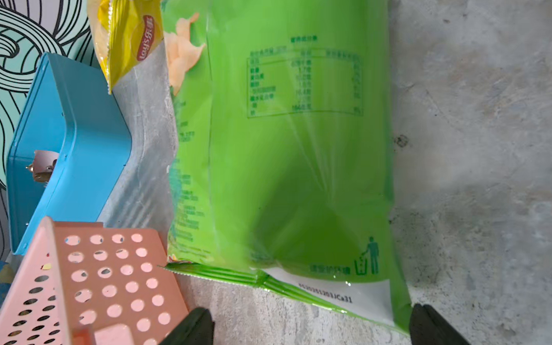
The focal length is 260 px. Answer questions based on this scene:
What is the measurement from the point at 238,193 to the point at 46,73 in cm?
43.0

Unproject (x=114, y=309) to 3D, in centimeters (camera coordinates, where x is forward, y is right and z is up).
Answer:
(19.0, -10.8, -8.6)

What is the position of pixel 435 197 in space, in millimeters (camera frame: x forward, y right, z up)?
(121, 81, -12)

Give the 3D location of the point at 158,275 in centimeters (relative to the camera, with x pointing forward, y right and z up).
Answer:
(22.9, -9.6, -8.0)

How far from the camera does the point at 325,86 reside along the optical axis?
0.101 metres

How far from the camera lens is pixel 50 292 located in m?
0.248

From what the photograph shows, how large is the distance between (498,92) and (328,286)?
0.114m

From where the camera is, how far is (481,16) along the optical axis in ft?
0.387

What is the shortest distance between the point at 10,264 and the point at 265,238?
2.041 feet

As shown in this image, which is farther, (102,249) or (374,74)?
(102,249)

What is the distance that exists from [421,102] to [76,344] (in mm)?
229

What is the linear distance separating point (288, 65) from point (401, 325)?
107 mm

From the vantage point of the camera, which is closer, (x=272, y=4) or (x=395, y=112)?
(x=272, y=4)

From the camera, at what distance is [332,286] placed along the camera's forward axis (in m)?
0.100

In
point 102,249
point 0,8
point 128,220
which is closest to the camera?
point 102,249

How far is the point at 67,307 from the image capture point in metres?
0.173

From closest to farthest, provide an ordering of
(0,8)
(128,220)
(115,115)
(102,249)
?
(102,249)
(128,220)
(115,115)
(0,8)

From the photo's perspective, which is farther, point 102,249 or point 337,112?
point 102,249

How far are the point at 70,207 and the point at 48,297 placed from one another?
0.112m

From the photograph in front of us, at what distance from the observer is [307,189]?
0.102 meters

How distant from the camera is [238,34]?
0.387ft

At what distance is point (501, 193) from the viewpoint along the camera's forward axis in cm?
10.6

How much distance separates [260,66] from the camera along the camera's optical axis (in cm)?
11.1
